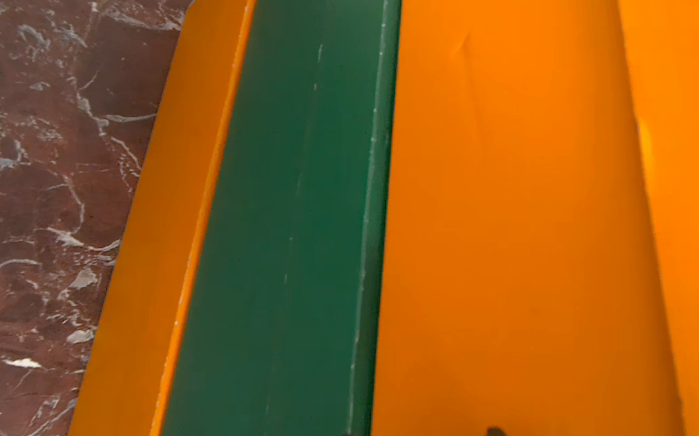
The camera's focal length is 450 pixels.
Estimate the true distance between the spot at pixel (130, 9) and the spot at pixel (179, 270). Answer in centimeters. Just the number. 22.1
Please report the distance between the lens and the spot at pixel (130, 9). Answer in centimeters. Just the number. 35.7
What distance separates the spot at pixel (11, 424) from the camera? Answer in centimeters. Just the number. 27.9
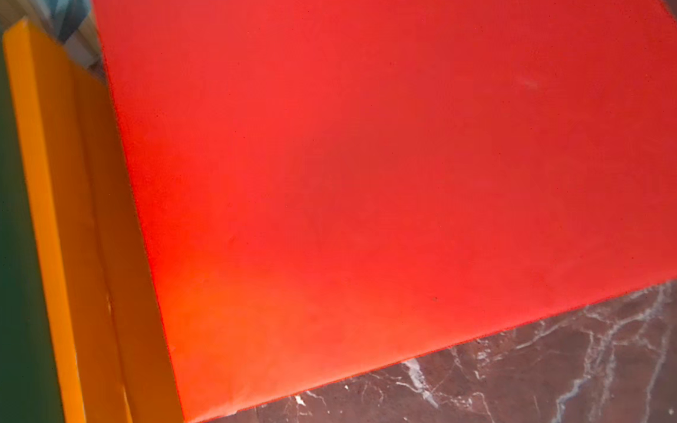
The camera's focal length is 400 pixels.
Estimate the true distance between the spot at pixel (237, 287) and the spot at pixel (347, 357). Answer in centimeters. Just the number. 6.2
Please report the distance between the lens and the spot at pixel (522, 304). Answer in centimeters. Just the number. 17.4
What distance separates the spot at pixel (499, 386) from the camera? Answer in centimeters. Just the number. 27.6
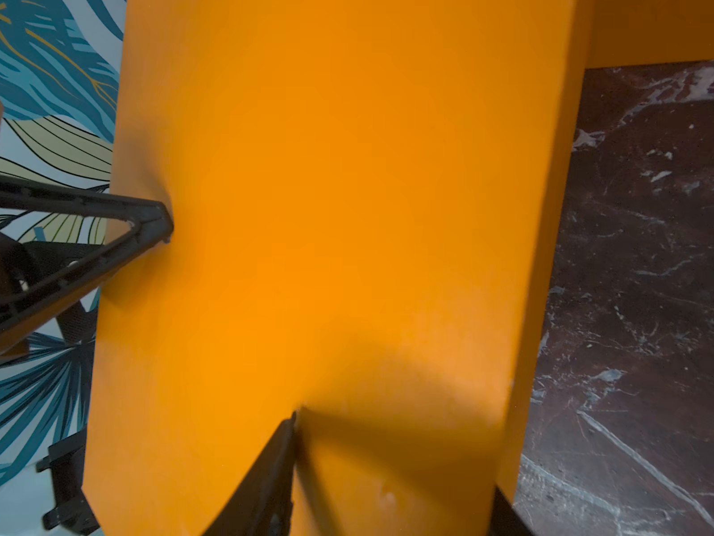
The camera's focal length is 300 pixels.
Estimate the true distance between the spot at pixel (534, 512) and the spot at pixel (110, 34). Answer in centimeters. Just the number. 78.0
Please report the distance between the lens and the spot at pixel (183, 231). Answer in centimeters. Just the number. 14.3
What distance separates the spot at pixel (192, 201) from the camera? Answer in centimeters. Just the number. 13.9
